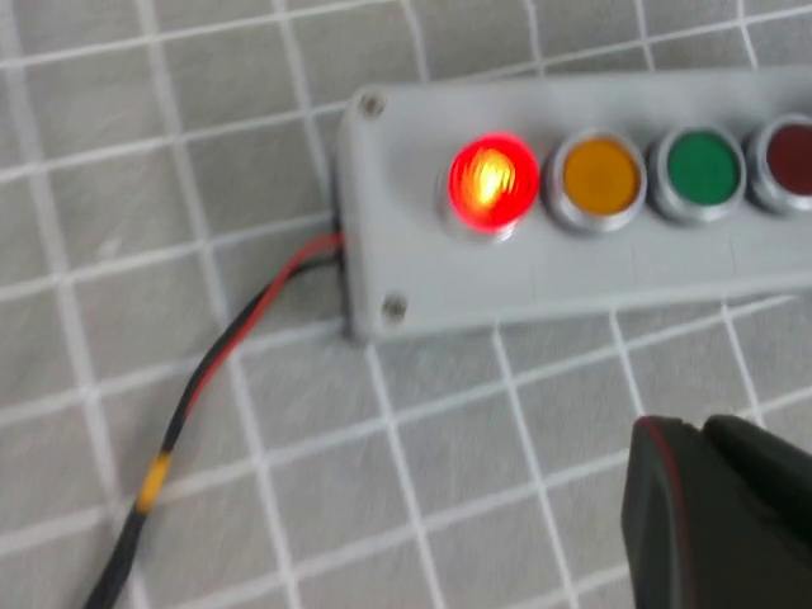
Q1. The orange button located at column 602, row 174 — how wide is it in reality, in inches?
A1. 0.9in

